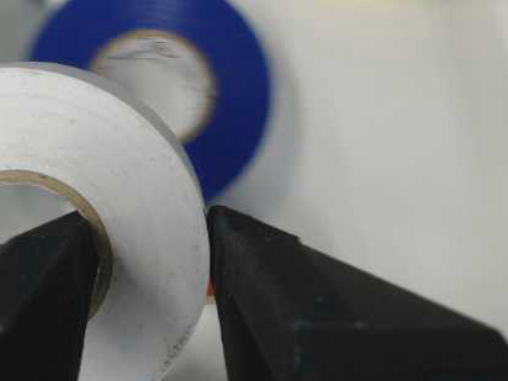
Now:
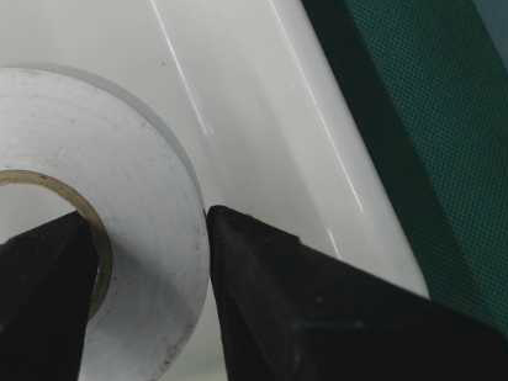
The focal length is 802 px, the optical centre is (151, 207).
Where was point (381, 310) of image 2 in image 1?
on the gripper
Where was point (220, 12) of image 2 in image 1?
out of view
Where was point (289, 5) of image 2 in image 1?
out of view
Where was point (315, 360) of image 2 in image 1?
on the gripper
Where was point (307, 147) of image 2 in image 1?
out of view
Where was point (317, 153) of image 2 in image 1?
out of view
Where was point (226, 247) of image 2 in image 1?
on the gripper
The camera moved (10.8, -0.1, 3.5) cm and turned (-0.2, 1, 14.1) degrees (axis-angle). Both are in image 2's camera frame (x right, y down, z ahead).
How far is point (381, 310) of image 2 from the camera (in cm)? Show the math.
Match in image 1: it moves with the camera, so can't triangulate
Depth by eye ≈ 9.4 cm
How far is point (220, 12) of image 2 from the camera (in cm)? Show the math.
Match in image 1: out of view, so can't triangulate
Depth by eye ≈ 22.7 cm
